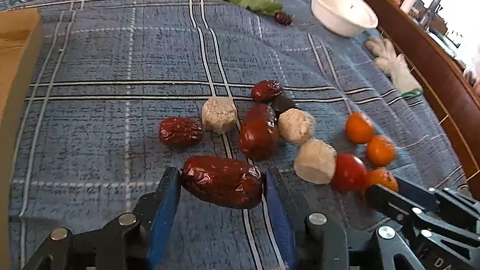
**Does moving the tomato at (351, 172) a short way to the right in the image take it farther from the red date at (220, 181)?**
Yes

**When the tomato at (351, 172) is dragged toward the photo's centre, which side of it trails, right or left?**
Right

